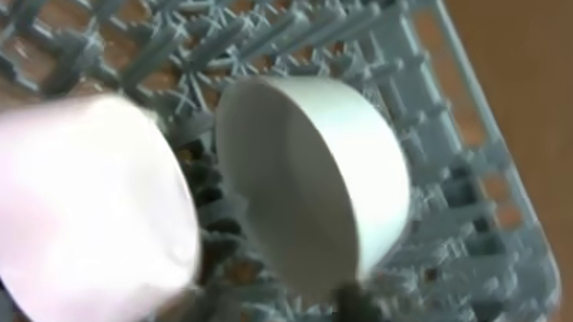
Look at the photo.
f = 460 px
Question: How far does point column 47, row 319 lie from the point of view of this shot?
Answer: approximately 17.3 centimeters

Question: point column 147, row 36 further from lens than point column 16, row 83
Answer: yes

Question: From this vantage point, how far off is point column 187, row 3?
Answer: approximately 36.7 centimeters

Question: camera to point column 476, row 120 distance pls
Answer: approximately 47.6 centimeters

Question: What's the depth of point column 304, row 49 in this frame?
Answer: approximately 45.7 centimeters

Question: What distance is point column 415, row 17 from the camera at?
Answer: approximately 48.0 centimeters

